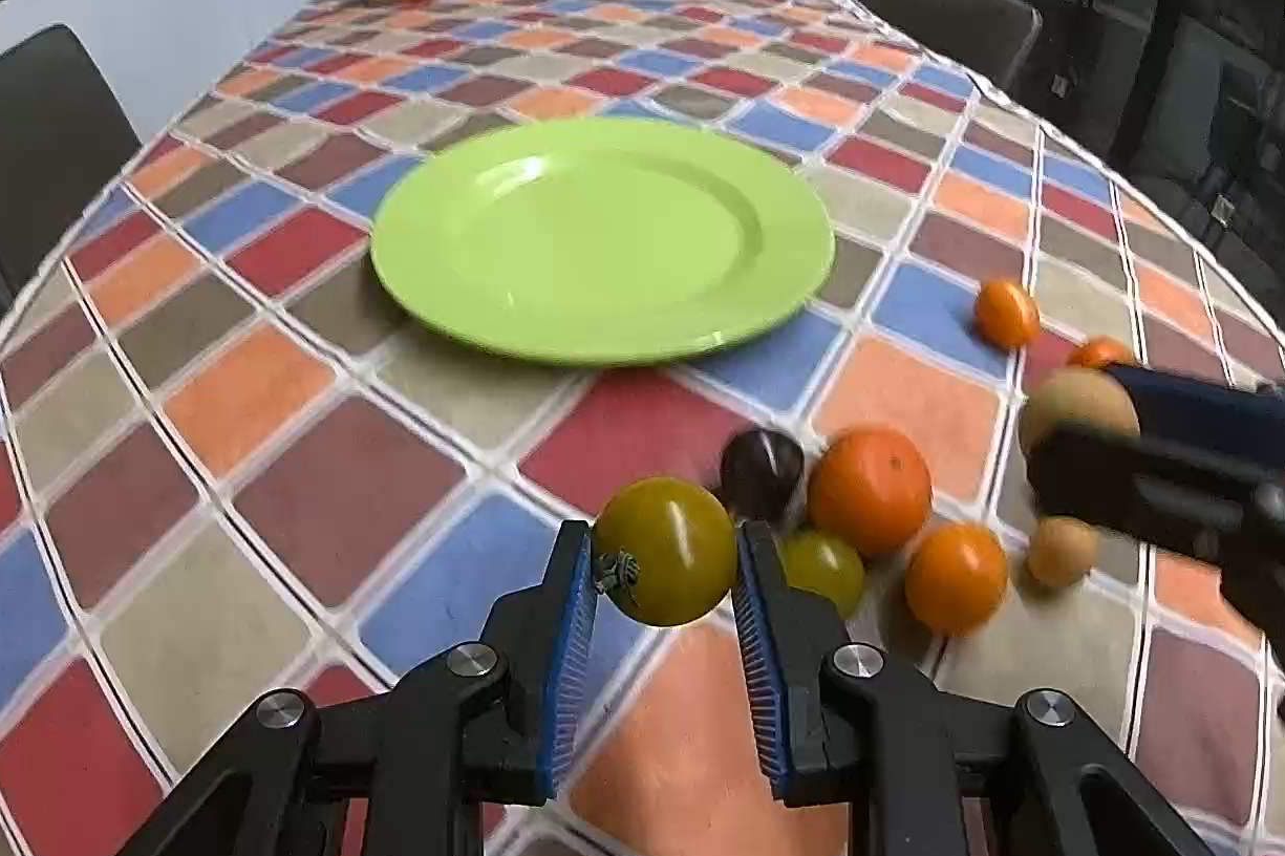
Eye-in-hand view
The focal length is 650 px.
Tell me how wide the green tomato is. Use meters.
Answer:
0.025
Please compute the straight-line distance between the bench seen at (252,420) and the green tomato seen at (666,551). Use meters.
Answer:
0.195
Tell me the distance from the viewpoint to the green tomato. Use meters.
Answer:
0.107
